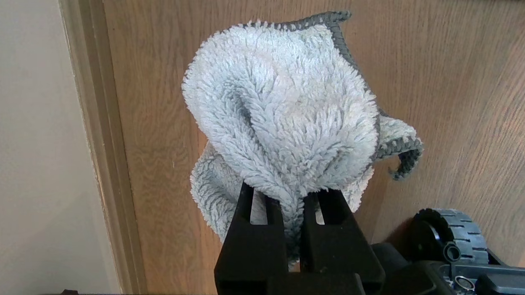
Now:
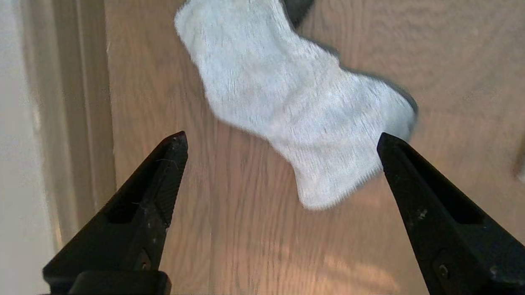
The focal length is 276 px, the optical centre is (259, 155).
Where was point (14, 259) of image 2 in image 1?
[56, 56]
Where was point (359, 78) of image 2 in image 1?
out of view
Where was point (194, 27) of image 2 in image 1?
out of view
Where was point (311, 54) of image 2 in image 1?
out of view
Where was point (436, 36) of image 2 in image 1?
out of view
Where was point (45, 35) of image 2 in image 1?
out of view
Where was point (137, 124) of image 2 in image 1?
out of view
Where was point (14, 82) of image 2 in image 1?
out of view
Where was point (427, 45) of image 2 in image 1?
out of view
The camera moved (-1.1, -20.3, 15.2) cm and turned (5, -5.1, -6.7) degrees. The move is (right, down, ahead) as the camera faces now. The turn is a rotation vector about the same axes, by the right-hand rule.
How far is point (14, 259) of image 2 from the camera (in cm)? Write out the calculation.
Match in image 1: (56, 56)
Lens distortion: small
With the camera's turn undone = (56, 56) rotated by (-5, 5.1, 6.7) degrees = (107, 68)
Shift in y = 68 - 259 = -191 px
Pixels from centre = 68 - 155 = -87 px
Depth = (focal length * move down - pixels from centre * move ahead) / shift = (276 * (-20.3) - (-87) * 15.2) / (-191) = (-5602.8 - (-1322.4)) / (-191) = -4280.4 / (-191) = 22.4 cm
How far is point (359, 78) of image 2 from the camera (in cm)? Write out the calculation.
Match in image 1: out of view, so can't triangulate
Depth by eye ~ 22.0 cm
